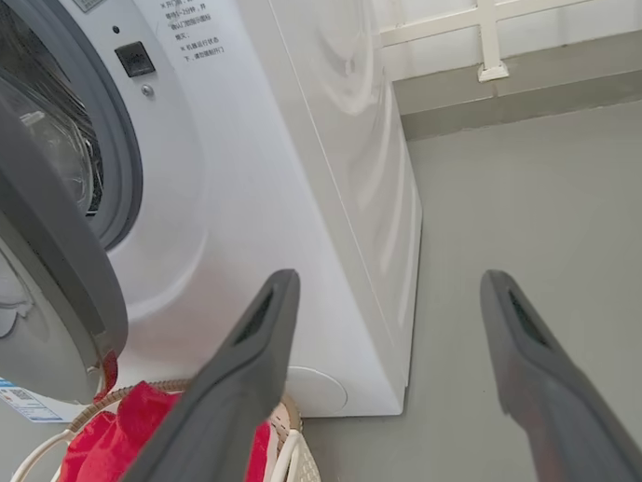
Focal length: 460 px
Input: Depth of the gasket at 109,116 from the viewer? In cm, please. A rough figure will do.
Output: About 40 cm.
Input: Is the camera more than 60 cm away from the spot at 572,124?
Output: Yes
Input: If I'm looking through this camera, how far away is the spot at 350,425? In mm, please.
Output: 613 mm.
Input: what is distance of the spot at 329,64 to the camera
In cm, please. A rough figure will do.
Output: 47 cm.
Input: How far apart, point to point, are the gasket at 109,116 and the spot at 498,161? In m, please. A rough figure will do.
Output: It's about 0.86 m.
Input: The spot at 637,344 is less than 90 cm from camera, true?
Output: Yes
